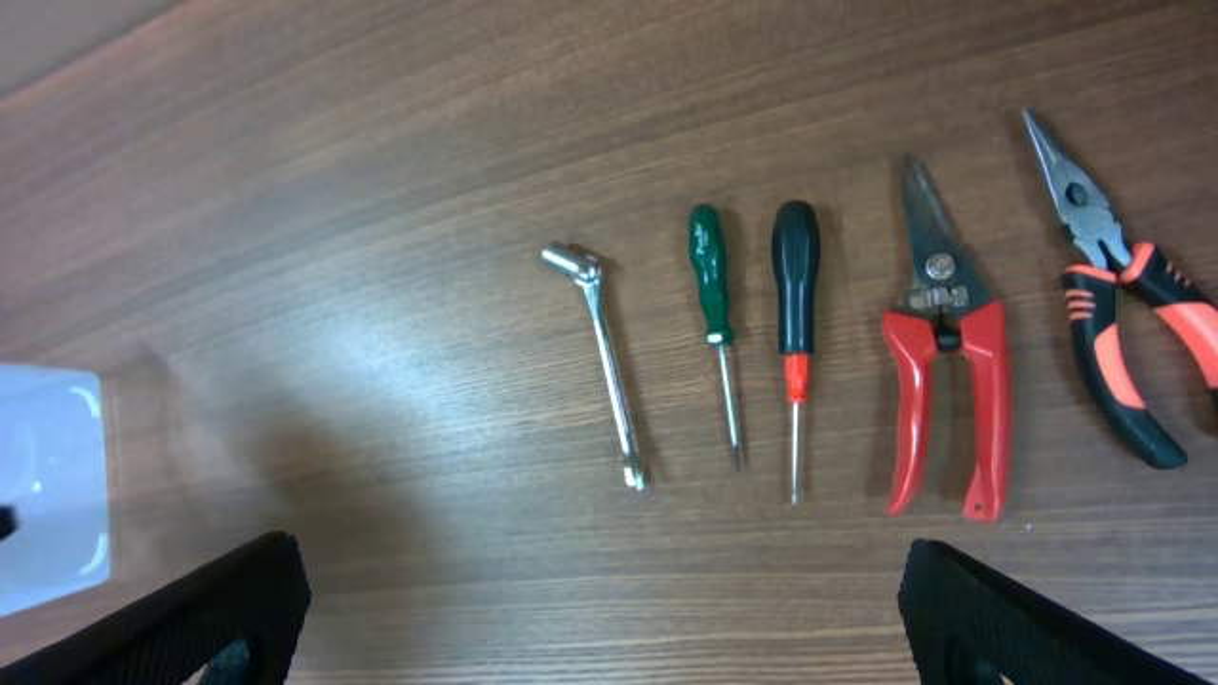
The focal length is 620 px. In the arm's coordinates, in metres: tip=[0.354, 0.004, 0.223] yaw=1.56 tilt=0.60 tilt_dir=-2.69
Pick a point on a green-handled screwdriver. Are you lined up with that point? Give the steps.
Green-handled screwdriver: pixel (708, 255)
Spot straight below the gripper: (738, 452)
Gap right in the image ~ -0.012 m
Gap up in the image ~ 0.100 m
Image right, in the arm's axes = (cos(yaw), sin(yaw)) = (cos(1.56), sin(1.56)) = (0.011, 1.000)
Image up, in the arm's axes = (-sin(yaw), cos(yaw)) = (-1.000, 0.011)
Move = gap right * image right + gap up * image up = -0.012 * (0.011, 1.000) + 0.100 * (-1.000, 0.011) = (-0.100, -0.011) m
Goal = tip + move = (0.354, 0.004) + (-0.100, -0.011) = (0.254, -0.007) m
Distance to move = sqrt((-0.100)**2 + (-0.011)**2) = 0.101 m
Lined up (within 0.02 m)? 0.101 >= 0.02, so no
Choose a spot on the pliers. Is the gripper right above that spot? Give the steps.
Pliers: pixel (948, 316)
Spot straight below the gripper: (738, 452)
Gap right in the image ~ 0.097 m
Gap up in the image ~ 0.066 m
Image right, in the arm's axes = (cos(yaw), sin(yaw)) = (cos(1.56), sin(1.56)) = (0.011, 1.000)
Image up, in the arm's axes = (-sin(yaw), cos(yaw)) = (-1.000, 0.011)
Move = gap right * image right + gap up * image up = 0.097 * (0.011, 1.000) + 0.066 * (-1.000, 0.011) = (-0.065, 0.098) m
Goal = tip + move = (0.354, 0.004) + (-0.065, 0.098) = (0.289, 0.102) m
Distance to move = sqrt((-0.065)**2 + 0.098**2) = 0.118 m
Lined up (within 0.02 m)? 0.118 >= 0.02, so no
